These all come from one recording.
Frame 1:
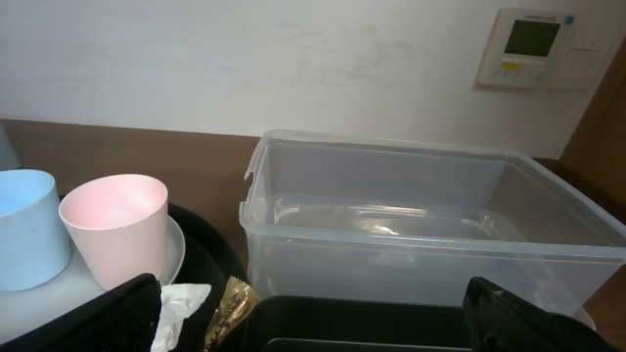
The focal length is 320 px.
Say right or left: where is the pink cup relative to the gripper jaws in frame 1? left
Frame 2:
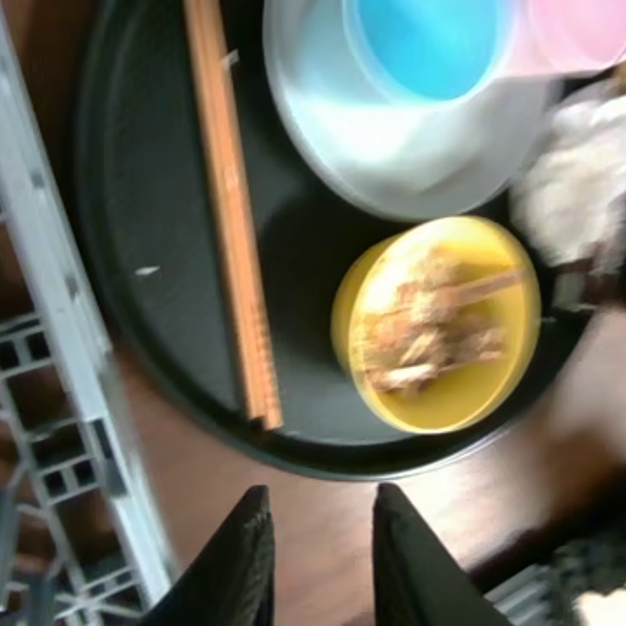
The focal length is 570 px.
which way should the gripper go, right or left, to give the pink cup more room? left
